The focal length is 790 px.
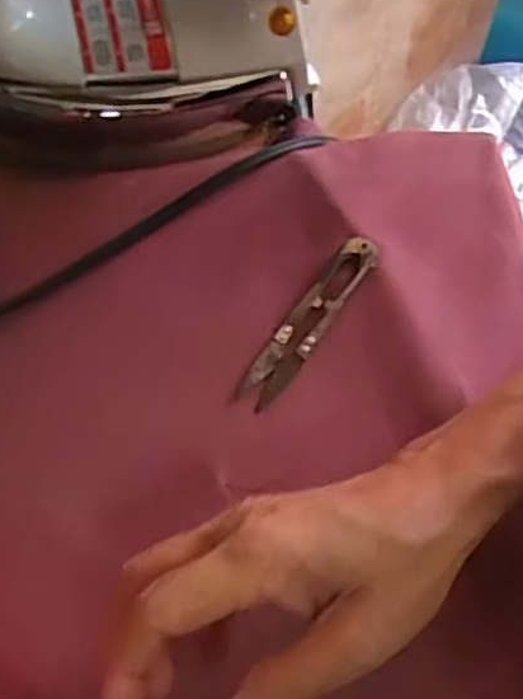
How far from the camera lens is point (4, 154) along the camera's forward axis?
0.453 metres

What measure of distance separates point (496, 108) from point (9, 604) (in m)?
0.807

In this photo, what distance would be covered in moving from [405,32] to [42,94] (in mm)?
576

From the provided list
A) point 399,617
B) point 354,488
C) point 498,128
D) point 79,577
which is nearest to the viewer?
point 399,617

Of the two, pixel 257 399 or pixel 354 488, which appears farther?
pixel 257 399

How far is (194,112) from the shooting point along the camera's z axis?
1.451 ft

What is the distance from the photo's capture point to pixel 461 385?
38.7cm

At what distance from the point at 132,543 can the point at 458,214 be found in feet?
0.760

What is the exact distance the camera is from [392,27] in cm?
85.4

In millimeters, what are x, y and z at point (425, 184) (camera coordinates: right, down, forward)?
(86, -86, 407)

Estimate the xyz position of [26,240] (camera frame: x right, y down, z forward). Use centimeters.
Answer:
(-11.7, -5.4, 39.7)

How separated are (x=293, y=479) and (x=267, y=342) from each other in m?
0.068

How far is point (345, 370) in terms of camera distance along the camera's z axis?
38.7 cm

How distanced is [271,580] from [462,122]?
2.550 feet

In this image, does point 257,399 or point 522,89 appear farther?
point 522,89

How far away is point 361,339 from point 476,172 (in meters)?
0.116

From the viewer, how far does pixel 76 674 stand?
340 mm

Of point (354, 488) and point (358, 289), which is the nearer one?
point (354, 488)

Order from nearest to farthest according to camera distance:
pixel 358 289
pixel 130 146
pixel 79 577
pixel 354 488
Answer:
pixel 354 488 → pixel 79 577 → pixel 358 289 → pixel 130 146

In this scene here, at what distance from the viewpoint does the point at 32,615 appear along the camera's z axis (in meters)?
0.347

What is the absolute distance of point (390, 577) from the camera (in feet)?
0.864

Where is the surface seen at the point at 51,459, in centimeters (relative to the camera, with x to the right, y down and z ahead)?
(-9.6, 5.0, 36.6)

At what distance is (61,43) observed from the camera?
408mm
